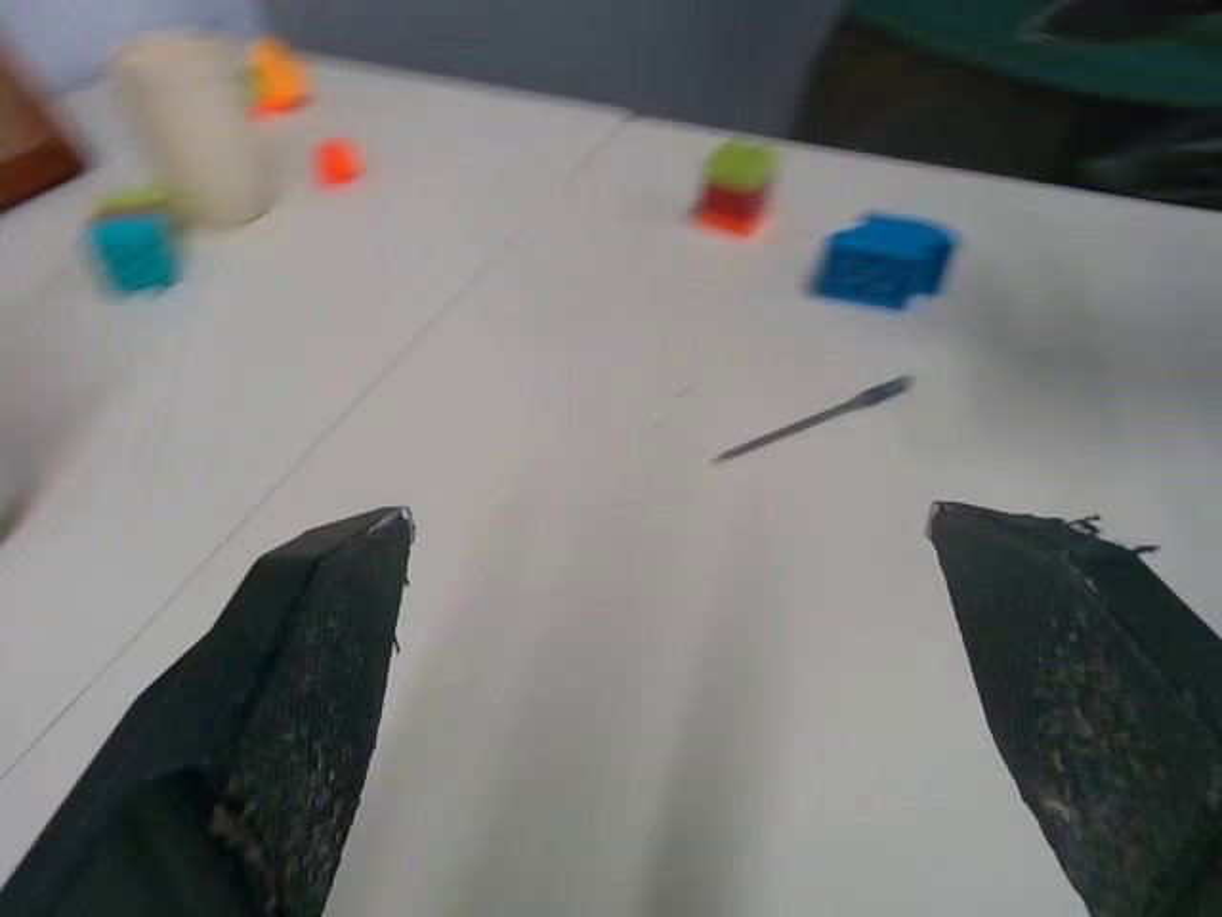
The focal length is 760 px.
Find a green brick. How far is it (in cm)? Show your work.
Location: (739, 167)
Edge pixels: (708, 159), (774, 172)
Span in the image = sqrt((774 - 708)^2 + (172 - 159)^2) = 67 px
Actual span ≈ 3.7 cm
Distance from the camera = focal length * actual span / span in the image = 760 * 3.7 / 67 = 42.0 cm
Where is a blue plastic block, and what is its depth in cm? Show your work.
Location: (884, 262)
Edge pixels: (825, 249), (945, 273)
Span in the image = sqrt((945 - 825)^2 + (273 - 249)^2) = 122 px
Actual span ≈ 6.2 cm
Distance from the camera = focal length * actual span / span in the image = 760 * 6.2 / 122 = 38.6 cm
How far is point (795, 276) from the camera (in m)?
0.40
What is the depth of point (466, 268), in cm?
41.5
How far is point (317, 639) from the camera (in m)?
0.07
